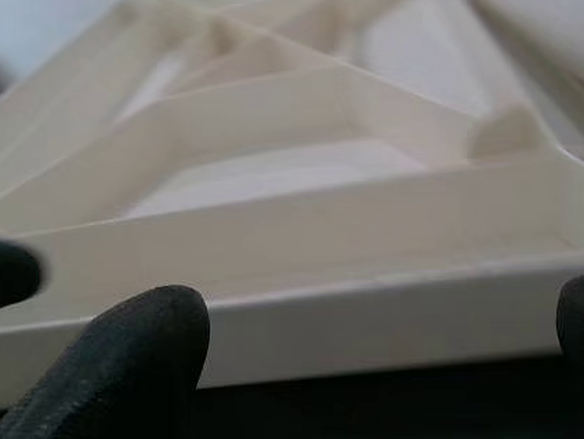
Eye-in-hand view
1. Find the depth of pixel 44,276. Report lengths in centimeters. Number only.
16.7
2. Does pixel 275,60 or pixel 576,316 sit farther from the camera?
pixel 275,60
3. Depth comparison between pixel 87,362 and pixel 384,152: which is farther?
pixel 384,152
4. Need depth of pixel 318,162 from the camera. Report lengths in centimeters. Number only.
26.2
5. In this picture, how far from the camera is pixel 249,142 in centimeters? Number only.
28.4
